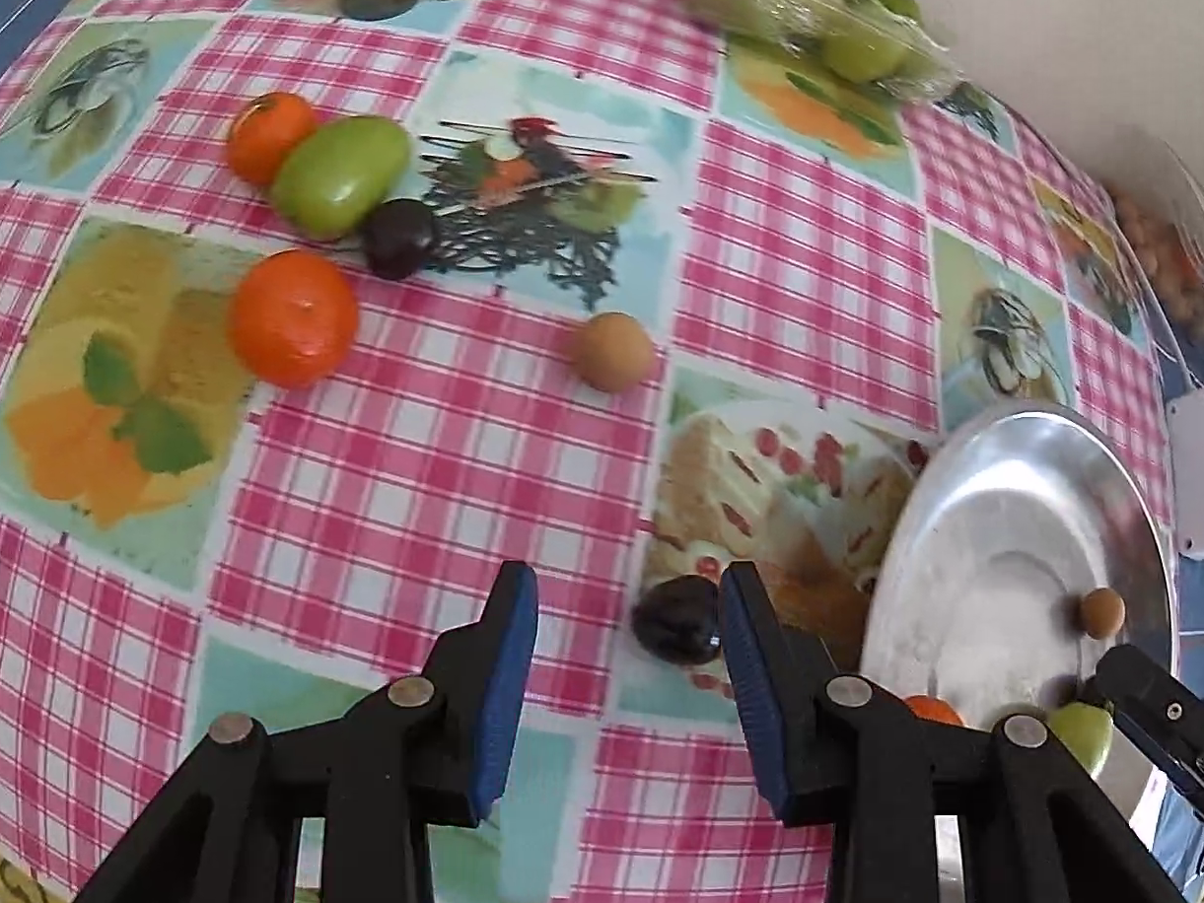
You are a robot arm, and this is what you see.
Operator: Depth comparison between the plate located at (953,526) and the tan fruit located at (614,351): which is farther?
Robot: plate
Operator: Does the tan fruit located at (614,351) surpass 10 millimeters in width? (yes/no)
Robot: Yes.
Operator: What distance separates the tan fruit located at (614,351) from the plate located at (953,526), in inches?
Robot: 6.1
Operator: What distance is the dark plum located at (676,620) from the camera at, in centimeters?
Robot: 16.1
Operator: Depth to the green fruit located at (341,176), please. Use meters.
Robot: 0.167
